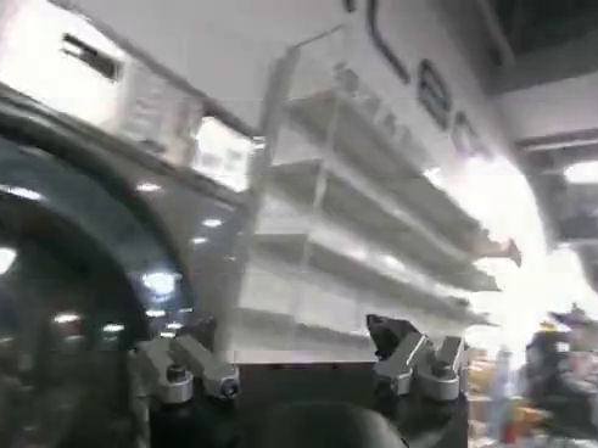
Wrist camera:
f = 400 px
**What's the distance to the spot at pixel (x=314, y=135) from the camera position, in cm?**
203.4 centimeters.

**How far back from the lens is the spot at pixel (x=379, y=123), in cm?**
279.9 centimeters.

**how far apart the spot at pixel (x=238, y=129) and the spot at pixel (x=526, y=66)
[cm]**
499.1 centimeters.

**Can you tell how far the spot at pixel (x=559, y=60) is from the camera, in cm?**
440.2 centimeters.

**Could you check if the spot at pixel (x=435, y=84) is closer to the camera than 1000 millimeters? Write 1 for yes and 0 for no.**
0

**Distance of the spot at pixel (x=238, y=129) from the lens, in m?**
0.640 meters.

